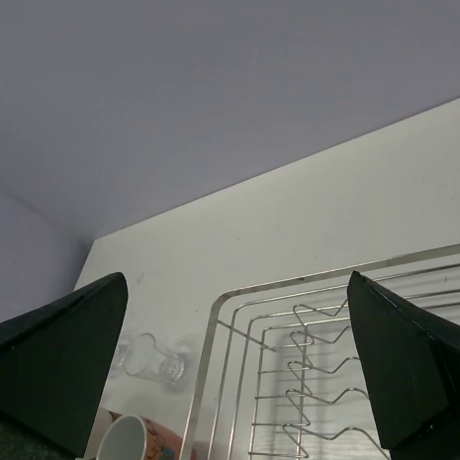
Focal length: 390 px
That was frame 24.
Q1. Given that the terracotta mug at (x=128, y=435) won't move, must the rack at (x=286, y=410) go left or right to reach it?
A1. left

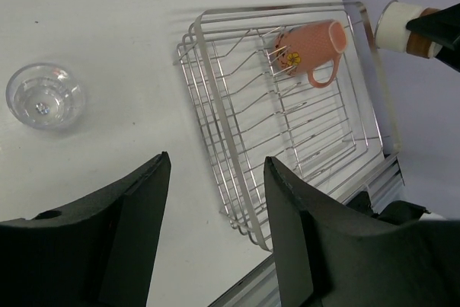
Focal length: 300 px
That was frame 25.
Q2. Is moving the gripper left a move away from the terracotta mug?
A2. yep

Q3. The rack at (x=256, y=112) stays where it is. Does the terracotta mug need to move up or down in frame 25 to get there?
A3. down

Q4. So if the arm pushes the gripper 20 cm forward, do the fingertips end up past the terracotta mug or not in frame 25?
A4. nope

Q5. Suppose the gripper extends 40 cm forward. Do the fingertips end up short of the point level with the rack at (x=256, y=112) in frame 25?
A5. nope

